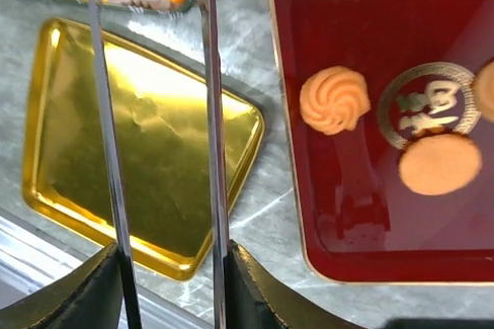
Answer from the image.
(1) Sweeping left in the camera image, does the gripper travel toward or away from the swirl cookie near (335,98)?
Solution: away from
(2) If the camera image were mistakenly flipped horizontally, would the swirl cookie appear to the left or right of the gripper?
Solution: left
